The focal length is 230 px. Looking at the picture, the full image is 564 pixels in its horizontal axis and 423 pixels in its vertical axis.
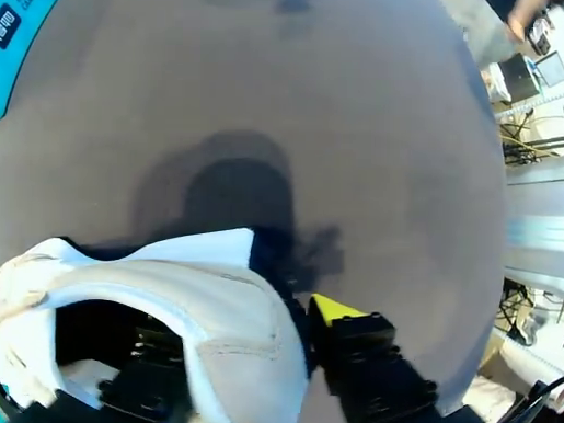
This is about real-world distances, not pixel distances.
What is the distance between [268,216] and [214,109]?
83 mm

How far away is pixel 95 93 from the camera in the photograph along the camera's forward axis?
124mm

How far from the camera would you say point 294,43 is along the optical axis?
154mm

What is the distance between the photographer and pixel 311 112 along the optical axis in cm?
15.6

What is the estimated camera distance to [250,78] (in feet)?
0.484

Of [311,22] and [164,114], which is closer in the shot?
[164,114]

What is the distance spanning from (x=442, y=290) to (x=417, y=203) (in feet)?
0.323

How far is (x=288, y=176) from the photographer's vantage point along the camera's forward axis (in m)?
0.152

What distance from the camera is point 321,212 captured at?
0.514ft

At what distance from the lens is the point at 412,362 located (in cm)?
17.8

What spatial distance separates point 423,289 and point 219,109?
0.741 ft

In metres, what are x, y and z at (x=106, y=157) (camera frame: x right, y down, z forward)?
(-0.125, -0.039, 0.128)

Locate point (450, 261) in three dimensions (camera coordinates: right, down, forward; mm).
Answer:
(169, 50, 183)

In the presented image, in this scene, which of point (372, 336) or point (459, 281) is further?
point (459, 281)

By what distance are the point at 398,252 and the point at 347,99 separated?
128 millimetres

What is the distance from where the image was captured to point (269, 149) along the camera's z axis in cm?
15.0

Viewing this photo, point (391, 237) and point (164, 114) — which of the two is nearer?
point (164, 114)
